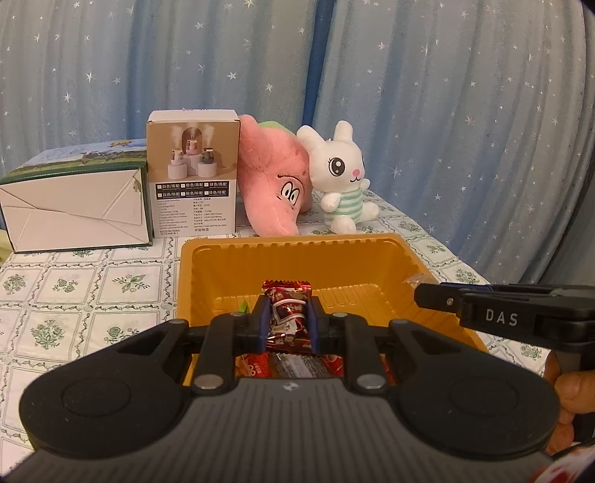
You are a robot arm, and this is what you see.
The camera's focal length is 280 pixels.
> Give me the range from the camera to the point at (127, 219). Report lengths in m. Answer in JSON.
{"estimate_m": 0.346}
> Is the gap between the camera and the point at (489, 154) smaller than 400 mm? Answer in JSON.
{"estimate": false}
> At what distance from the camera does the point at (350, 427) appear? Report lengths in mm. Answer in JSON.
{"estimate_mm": 45}
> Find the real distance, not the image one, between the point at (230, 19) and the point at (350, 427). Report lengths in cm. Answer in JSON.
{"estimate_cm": 70.9}
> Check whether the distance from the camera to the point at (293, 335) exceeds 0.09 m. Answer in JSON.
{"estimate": true}
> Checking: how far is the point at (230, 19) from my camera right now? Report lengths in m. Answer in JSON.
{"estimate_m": 0.486}
